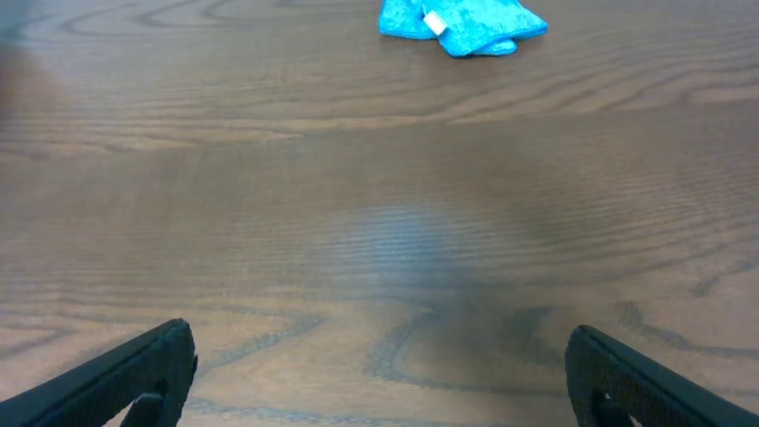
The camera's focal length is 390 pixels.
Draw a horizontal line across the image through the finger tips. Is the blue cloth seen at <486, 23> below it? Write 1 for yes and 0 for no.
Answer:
0.
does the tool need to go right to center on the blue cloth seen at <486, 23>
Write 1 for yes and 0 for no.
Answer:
1
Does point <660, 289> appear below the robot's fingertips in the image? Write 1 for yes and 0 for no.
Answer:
0.
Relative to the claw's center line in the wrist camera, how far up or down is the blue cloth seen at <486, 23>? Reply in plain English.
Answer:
In the eye-in-hand camera, the up/down gap between the gripper's aim and the blue cloth seen at <486, 23> is 8.4 cm up.
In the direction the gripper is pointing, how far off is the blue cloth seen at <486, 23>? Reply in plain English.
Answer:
The remaining forward travel before the fingers are even with the blue cloth seen at <486, 23> is 36.2 cm.
